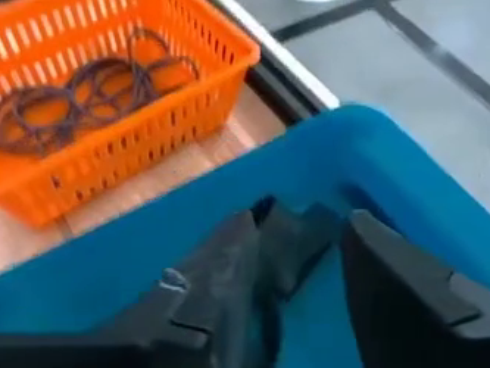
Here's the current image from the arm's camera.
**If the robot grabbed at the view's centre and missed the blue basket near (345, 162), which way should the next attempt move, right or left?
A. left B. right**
B

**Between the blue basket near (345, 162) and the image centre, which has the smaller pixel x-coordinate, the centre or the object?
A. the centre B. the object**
A

